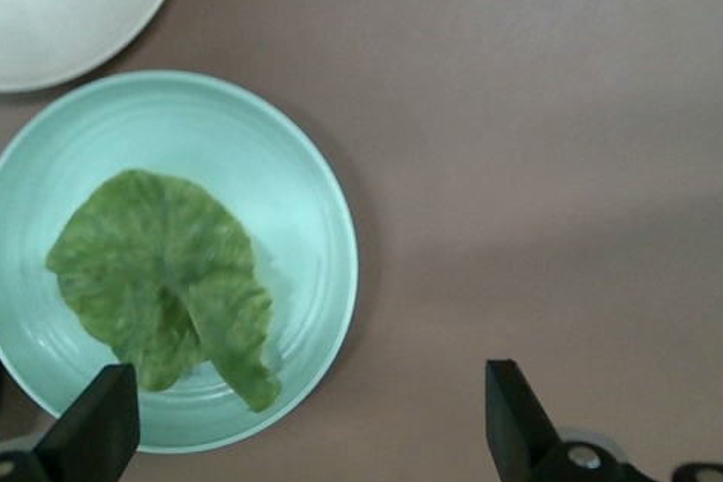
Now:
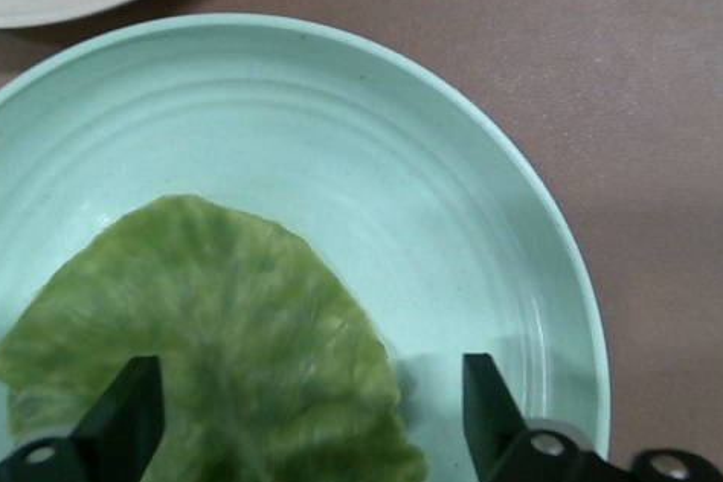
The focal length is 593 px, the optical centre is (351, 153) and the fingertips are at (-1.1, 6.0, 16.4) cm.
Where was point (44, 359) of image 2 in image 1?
[73, 258]
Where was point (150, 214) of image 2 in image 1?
[118, 180]
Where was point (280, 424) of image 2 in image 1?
[195, 280]
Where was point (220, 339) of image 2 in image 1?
[163, 241]
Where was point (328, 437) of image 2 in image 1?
[219, 285]
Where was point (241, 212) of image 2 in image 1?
[166, 175]
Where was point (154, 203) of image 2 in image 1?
[119, 174]
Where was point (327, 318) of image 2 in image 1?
[219, 227]
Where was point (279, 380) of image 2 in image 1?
[196, 259]
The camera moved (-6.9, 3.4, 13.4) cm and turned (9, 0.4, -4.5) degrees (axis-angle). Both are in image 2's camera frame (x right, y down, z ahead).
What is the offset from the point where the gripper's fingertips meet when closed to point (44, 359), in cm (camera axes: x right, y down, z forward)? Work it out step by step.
Same point in image 1: (73, 258)
Lens distortion: small, but there's too little parallax to triangulate reliably
Depth by eye ≈ 15.6 cm
Right of the camera = (x - centre x) · depth / focal length = (44 - 351) · 15.6 / 593 = -8.1 cm
Down from the camera = (y - centre y) · depth / focal length = (359 - 153) · 15.6 / 593 = 5.4 cm
Offset = (right, down, depth) - fingertips = (-8.1, 5.4, 15.6) - (-1.1, 6.0, 16.4) = (-7.0, -0.6, -0.8) cm
Between the fingers? no
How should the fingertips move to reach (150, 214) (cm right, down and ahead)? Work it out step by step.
Same point in image 1: (118, 180)
Lens distortion: small
Without the rotation = (118, 180) rotated by (-9, -0.4, 4.5) degrees = (104, 256)
Shift in x = 104 - 150 = -46 px
Pixels from centre = 104 - 351 = -247 px
Depth = (focal length · move right - pixels from centre · move ahead) / shift = (593 · (-6.9) - (-247) · 13.4) / (-46) = (-4091.7 - (-3309.8)) / (-46) = -781.9 / (-46) = 17.0 cm
Right of the camera = (x - centre x) · depth / focal length = (150 - 351) · 17.0 / 593 = -5.8 cm
Down from the camera = (y - centre y) · depth / focal length = (214 - 153) · 17.0 / 593 = 1.7 cm
Offset = (right, down, depth) - fingertips = (-5.8, 1.7, 17.0) - (-1.1, 6.0, 16.4) = (-4.7, -4.3, 0.6) cm
Between the fingers? no
